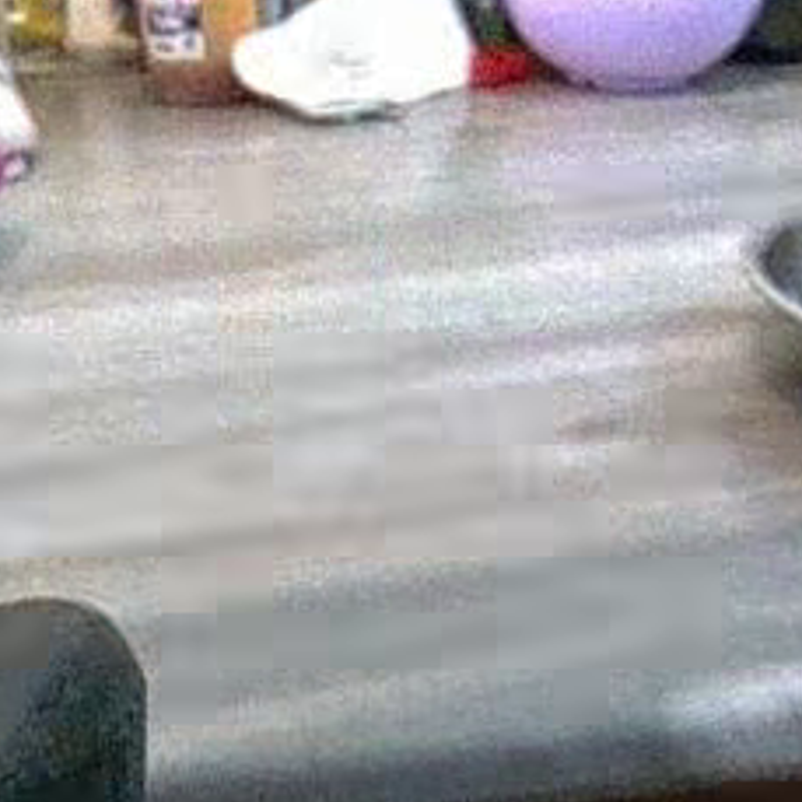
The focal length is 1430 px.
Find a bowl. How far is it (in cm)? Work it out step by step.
Position in the image: (625, 8)
Edges: (509, 10), (758, 10)
Apparent size = 758 − 509 = 249 px
Physical size ≈ 12.1 cm
Depth = focal length × physical size ÷ apparent size = 1430 × 12.1 ÷ 249 = 69.5 cm
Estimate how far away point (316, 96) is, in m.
0.634
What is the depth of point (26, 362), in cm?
38.5
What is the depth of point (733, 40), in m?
0.700
